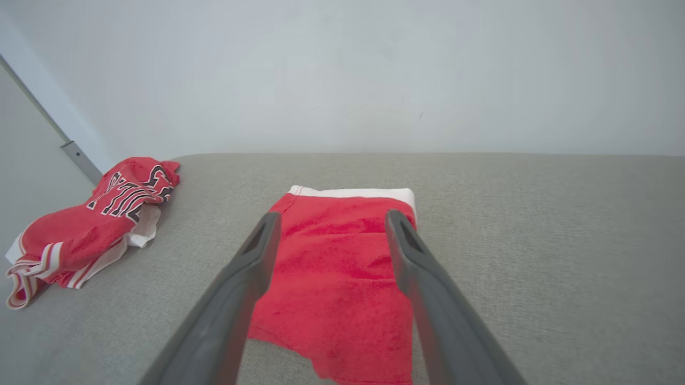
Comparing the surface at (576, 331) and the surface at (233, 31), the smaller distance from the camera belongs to the surface at (576, 331).
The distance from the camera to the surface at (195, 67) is 24.2 inches.
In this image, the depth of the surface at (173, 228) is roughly 14.4 inches.
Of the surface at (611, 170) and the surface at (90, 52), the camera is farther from the surface at (90, 52).
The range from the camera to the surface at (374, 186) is 13.6 inches.
